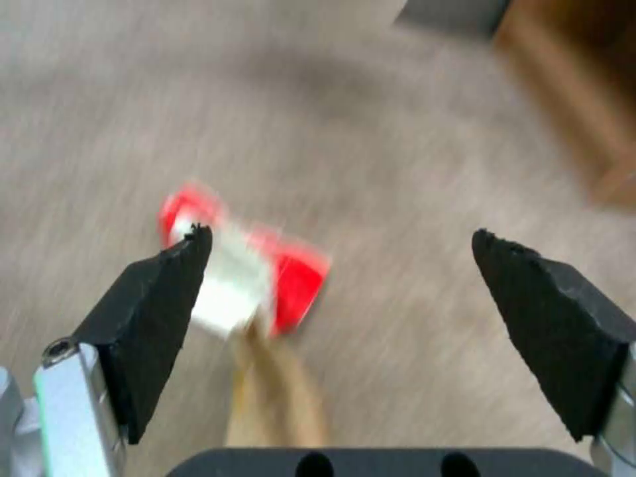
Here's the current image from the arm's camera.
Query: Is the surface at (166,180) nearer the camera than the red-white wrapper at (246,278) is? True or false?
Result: false
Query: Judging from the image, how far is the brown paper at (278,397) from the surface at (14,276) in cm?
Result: 24.1
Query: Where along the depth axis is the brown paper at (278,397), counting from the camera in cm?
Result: 25.9
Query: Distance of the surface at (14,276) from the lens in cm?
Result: 27.6
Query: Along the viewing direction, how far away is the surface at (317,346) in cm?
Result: 31.1
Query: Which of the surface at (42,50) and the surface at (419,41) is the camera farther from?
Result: surface at (419,41)
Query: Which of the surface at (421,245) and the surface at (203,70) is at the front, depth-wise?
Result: surface at (421,245)
